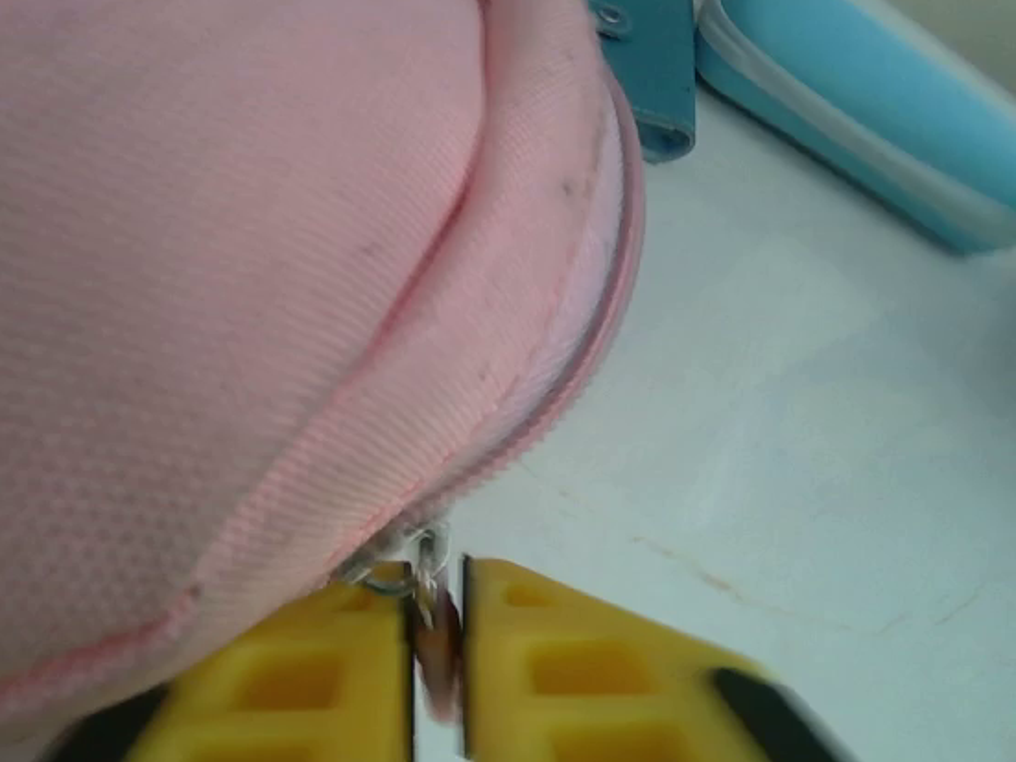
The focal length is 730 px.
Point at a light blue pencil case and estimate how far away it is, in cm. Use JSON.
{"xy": [788, 48], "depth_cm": 30.5}
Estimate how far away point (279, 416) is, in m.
0.068
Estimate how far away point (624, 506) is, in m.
0.211
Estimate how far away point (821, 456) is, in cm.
24.7
